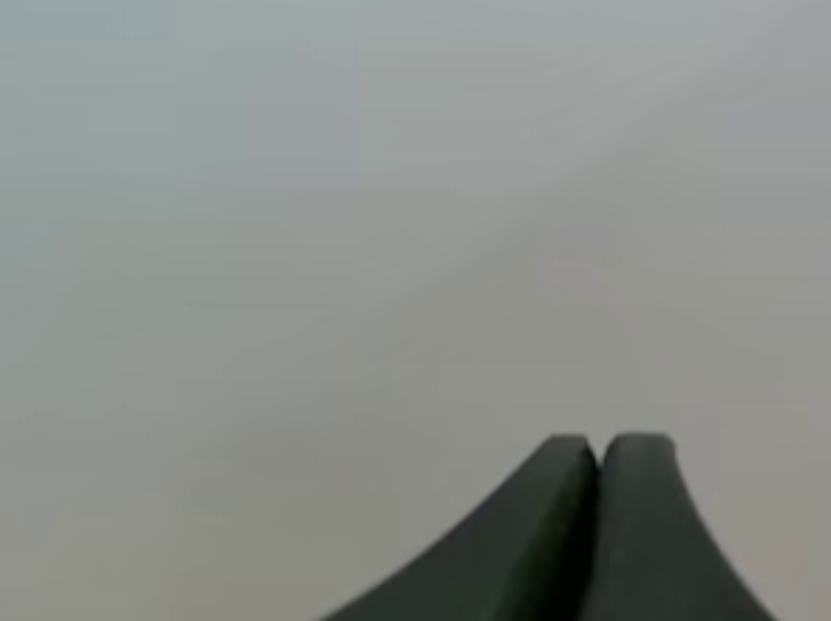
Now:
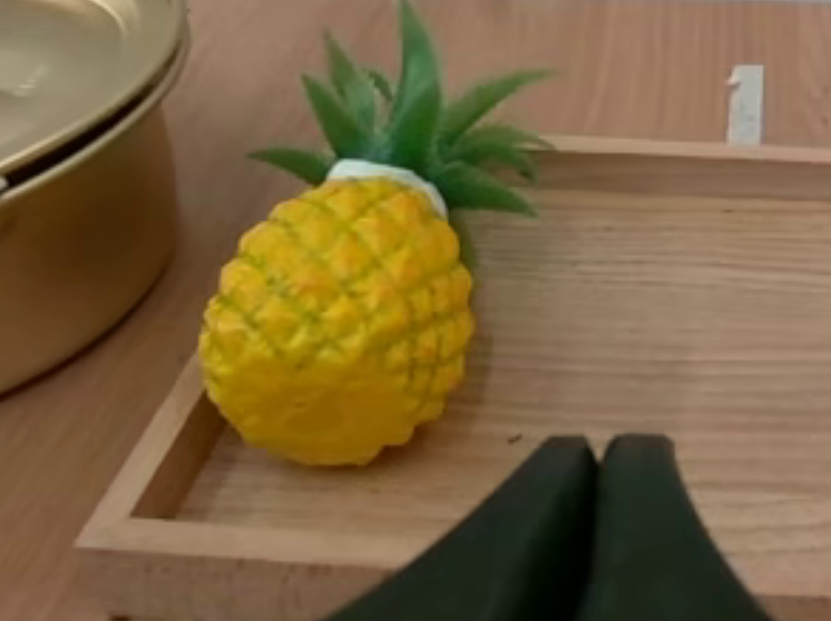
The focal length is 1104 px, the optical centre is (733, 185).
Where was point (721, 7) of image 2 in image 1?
out of view
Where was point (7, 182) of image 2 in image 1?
out of view
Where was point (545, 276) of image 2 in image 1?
out of view
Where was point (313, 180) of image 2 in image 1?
out of view
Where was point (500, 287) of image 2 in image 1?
out of view
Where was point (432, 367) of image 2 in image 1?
out of view
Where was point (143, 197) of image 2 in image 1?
out of view
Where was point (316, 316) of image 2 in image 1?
out of view
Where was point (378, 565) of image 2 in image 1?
out of view
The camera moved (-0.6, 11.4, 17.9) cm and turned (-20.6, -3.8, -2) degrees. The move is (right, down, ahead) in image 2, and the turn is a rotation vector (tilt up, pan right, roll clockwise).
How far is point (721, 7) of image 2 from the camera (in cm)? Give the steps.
Same point in image 1: out of view, so can't triangulate
Depth ≈ 47.3 cm
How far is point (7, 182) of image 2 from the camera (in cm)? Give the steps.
Same point in image 1: out of view, so can't triangulate
Depth ≈ 25.0 cm
